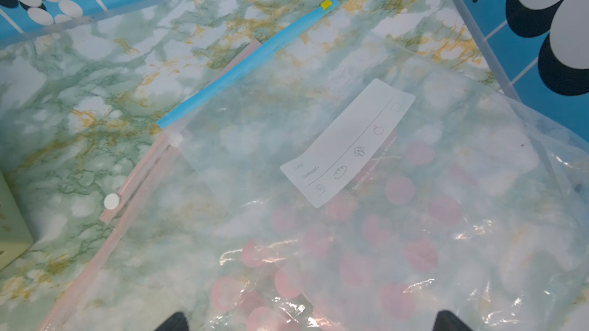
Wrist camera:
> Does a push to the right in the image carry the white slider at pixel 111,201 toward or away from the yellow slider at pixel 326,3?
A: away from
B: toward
B
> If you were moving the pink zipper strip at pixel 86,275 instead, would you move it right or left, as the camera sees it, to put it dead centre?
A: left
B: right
B
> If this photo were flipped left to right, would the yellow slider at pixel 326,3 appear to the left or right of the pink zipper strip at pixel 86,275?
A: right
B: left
B
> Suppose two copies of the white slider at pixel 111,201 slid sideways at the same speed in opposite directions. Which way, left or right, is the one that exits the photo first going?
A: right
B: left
B
